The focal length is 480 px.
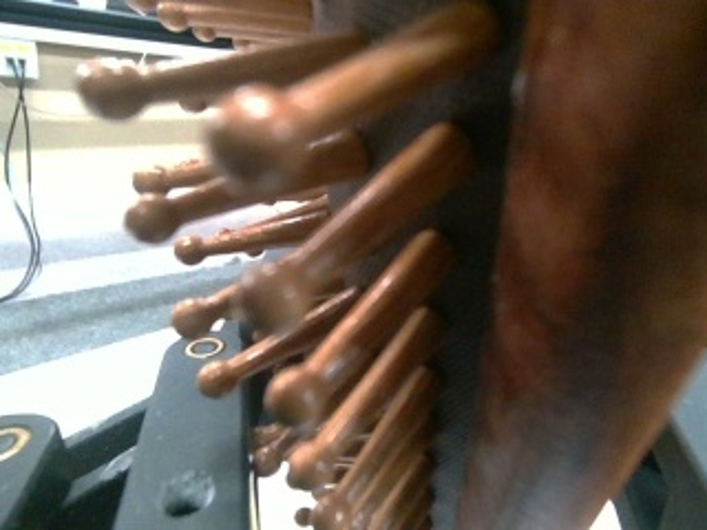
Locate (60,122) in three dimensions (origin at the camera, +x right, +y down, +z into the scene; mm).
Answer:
(-737, -359, 1207)

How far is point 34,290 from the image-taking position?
135.0 cm

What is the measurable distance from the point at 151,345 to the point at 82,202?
3.865 ft

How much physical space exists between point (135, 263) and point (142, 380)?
1.371m

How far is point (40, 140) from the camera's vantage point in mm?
1197

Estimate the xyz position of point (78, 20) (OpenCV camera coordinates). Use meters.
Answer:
(-0.470, -0.417, 0.818)

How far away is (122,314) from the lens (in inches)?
53.78

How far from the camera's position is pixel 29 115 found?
3.812ft

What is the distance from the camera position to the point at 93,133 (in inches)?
49.97

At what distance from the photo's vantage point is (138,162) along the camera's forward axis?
1387 millimetres

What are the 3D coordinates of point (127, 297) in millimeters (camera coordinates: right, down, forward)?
(-677, 96, 1437)

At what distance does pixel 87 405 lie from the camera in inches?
12.08

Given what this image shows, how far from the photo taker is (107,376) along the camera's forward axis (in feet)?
1.091

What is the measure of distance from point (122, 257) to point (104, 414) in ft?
4.707

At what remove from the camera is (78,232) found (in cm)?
139.7
